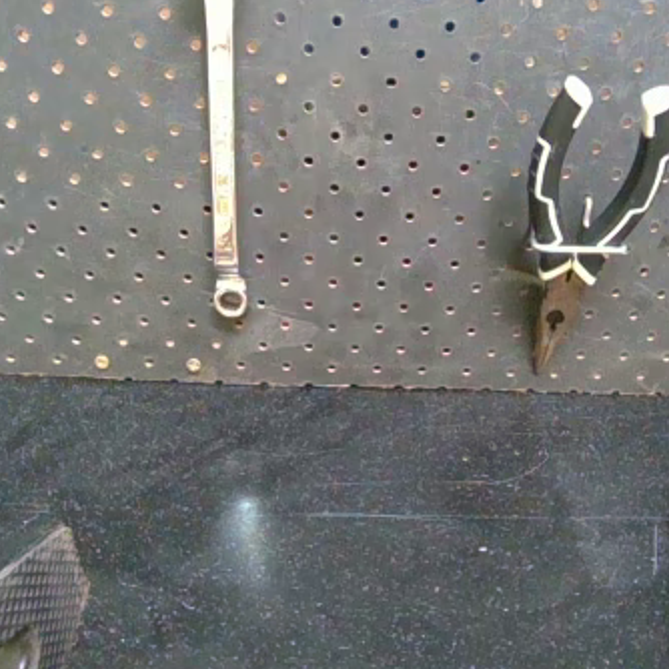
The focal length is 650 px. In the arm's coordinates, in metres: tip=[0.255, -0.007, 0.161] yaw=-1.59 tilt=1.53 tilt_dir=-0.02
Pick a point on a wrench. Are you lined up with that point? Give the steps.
Wrench: at (223, 143)
Going straight down, the gripper lands: below the picture
Gap right in the picture ≈ -0.092 m
Gap up in the picture ≈ 0.248 m
Picture right, in the arm's axes = (cos(yaw), sin(yaw)) = (cos(-1.59), sin(-1.59)) = (-0.019, -1.000)
Picture up, in the arm's axes = (-sin(yaw), cos(yaw)) = (1.000, -0.019)
Move = gap right × picture right + gap up × picture up = -0.092 × (-0.019, -1.000) + 0.248 × (1.000, -0.019) = (0.250, 0.087) m
New position = tip + move = (0.255, -0.007) + (0.250, 0.087) = (0.505, 0.080) m
Distance to move = √(0.250² + 0.087²) = 0.265 m
Lined up (within 0.02 m)? 0.265 ≥ 0.02, so no
